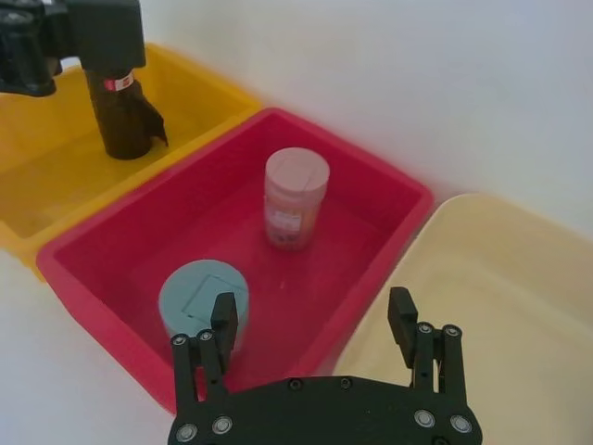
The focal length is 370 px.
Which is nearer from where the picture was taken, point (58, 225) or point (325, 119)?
point (58, 225)

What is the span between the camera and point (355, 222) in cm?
35.7

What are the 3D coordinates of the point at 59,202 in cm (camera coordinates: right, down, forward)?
(-22.2, -1.9, 33.6)

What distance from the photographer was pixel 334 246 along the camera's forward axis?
33.8 centimetres

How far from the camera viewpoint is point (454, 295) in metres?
0.321

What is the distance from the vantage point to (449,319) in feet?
1.004

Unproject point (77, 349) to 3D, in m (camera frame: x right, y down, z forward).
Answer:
(-0.158, 0.091, 0.257)

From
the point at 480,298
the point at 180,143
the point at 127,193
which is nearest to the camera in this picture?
the point at 127,193

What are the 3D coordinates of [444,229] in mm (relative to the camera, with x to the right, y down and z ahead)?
(127, 6, 317)

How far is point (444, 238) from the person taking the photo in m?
0.328

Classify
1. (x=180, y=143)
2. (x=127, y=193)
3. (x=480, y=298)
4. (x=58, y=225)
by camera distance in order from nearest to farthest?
(x=58, y=225)
(x=127, y=193)
(x=480, y=298)
(x=180, y=143)

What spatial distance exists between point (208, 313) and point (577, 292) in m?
0.299

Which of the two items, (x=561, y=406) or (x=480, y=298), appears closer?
(x=561, y=406)

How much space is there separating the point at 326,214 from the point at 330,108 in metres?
0.103

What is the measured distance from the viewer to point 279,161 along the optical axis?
28.2cm

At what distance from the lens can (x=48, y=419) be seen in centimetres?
23.4

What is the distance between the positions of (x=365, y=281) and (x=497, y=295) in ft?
0.536

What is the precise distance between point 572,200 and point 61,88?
17.97 inches

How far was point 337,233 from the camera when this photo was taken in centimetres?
34.7

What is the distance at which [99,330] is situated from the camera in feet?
0.656

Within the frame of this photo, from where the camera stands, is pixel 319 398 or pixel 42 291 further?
pixel 42 291

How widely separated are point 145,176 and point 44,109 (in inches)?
6.54

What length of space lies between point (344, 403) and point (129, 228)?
0.730 feet
